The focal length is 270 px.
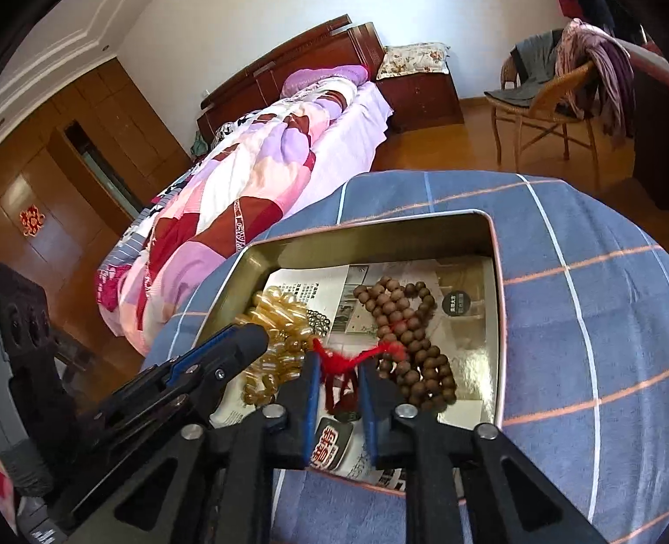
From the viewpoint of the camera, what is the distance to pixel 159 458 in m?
0.048

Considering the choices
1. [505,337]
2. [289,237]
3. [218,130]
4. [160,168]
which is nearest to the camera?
[505,337]

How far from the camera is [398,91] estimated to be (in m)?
1.516

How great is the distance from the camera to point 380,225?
0.559 ft

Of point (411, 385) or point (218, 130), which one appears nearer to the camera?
point (411, 385)

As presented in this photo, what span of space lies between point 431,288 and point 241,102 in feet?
8.613

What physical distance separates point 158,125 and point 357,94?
277.2 cm

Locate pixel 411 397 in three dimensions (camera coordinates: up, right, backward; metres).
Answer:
(-0.061, 0.038, -0.117)

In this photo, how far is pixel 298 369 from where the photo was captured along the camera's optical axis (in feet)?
0.496

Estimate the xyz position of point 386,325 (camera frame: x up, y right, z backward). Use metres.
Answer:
(-0.029, 0.029, -0.144)

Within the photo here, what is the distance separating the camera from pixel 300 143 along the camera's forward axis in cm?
80.9

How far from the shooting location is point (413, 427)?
0.220ft

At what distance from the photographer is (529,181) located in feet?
0.572

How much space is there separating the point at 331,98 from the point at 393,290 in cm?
132.7

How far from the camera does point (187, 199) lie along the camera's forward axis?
2.649ft

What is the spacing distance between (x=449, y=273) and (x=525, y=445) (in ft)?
0.391

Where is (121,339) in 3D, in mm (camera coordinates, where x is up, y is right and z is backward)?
(-571, -1926, -1797)

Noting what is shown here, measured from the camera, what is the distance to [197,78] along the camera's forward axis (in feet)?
6.689

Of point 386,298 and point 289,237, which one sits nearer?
point 386,298

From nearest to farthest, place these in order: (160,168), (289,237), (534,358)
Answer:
(534,358)
(289,237)
(160,168)

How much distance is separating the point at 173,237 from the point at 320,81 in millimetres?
1375

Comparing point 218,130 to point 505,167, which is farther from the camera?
point 218,130

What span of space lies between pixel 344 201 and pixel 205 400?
0.760ft
